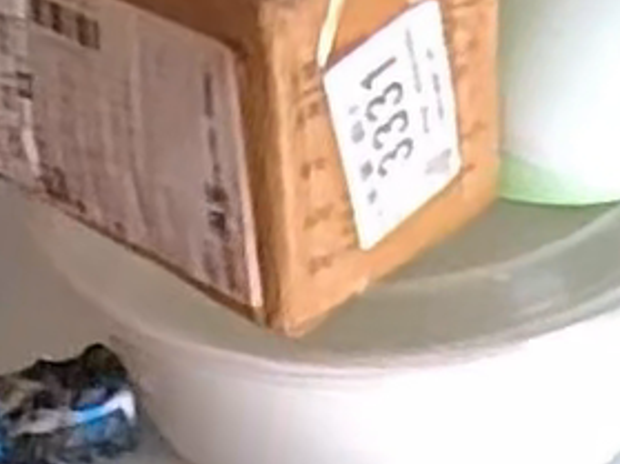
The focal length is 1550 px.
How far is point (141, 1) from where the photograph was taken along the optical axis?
0.380 meters

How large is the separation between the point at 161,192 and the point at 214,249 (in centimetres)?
2.2

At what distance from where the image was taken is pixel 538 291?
452 mm

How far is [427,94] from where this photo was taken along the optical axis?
0.403 meters

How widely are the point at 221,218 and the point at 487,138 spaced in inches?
3.29

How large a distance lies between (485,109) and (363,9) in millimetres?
67

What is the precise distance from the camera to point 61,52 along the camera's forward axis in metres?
0.420

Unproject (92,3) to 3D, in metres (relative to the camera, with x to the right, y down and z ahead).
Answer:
(-0.056, -0.059, 0.399)

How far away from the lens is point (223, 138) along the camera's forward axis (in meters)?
0.382

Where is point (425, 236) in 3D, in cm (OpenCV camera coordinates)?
(3.2, 0.1, 42.6)

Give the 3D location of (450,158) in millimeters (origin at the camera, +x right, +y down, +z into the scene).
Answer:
(38, -20, 421)

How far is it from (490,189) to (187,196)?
0.092 metres

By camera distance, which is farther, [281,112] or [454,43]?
[454,43]

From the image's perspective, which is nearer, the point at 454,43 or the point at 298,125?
the point at 298,125

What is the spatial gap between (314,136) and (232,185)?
0.086 feet

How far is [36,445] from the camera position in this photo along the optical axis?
1.620 ft

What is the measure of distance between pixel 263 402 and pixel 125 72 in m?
0.136

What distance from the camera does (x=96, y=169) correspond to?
1.403 ft

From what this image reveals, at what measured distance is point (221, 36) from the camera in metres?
0.362

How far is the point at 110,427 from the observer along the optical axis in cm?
49.9
